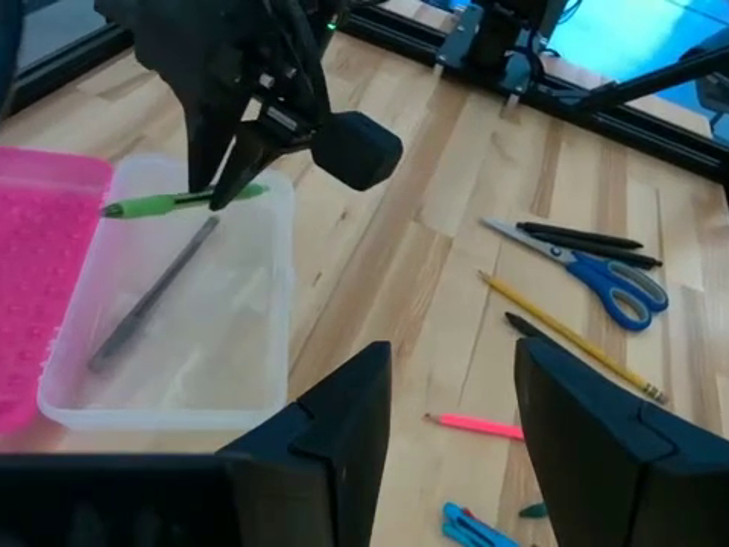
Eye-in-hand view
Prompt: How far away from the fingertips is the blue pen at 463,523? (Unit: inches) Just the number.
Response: 9.3

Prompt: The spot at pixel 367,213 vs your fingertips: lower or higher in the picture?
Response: higher

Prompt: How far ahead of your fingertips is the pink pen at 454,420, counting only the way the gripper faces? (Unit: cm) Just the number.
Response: 19.8

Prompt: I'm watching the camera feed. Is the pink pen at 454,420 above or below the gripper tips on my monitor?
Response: below

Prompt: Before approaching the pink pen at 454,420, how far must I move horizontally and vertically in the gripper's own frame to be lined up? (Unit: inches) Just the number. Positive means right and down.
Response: (0.8, 6.2)

